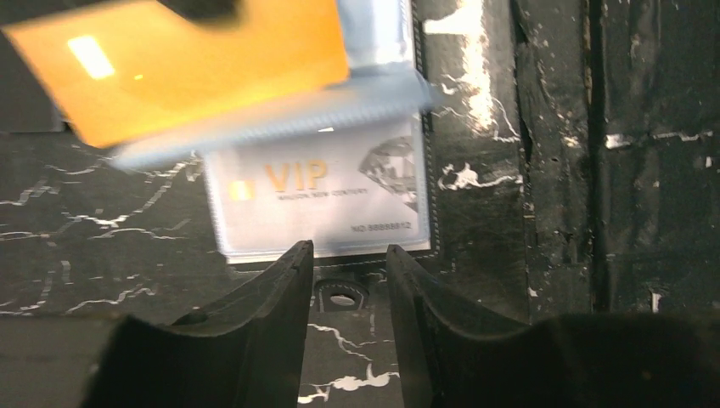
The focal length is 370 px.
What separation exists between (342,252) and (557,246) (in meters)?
0.101

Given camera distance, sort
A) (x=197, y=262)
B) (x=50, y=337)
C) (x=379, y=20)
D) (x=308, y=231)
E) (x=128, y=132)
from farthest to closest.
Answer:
(x=197, y=262) > (x=308, y=231) > (x=379, y=20) > (x=128, y=132) > (x=50, y=337)

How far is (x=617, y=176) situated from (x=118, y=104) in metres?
0.189

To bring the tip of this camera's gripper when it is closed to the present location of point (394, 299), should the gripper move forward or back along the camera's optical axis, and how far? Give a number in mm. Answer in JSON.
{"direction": "back", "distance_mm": 30}

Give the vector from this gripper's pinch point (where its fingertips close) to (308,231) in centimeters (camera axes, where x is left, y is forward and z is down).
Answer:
(1.7, 1.3, -0.7)

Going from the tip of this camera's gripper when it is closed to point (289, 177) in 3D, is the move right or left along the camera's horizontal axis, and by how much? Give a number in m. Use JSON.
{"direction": "left", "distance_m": 0.025}

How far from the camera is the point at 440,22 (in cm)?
14.7

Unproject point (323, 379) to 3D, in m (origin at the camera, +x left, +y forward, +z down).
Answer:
(0.016, 0.189, 0.089)

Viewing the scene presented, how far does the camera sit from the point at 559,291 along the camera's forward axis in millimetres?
174

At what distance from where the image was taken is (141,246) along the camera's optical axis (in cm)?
18.5

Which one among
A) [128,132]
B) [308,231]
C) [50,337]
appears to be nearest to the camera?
[50,337]

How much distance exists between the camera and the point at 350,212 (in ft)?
0.516

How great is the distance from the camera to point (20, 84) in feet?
0.536

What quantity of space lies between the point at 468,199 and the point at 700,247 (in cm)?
10.1

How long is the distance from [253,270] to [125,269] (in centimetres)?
7.0

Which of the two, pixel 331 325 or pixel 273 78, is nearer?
pixel 273 78

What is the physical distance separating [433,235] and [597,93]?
0.090m

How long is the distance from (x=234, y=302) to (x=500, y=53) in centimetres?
13.6

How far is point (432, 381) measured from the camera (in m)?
0.063

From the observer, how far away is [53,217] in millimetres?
188

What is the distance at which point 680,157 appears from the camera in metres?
0.150

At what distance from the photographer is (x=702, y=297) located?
0.524 ft

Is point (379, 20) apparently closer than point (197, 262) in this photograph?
Yes

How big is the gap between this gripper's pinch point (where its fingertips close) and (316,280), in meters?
0.036

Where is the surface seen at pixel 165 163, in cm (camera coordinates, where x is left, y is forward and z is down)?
(9.0, 17.4, -2.1)

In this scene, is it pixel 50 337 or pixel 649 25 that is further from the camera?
pixel 649 25

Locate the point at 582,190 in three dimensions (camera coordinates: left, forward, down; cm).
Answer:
(-10.2, 16.2, -0.7)
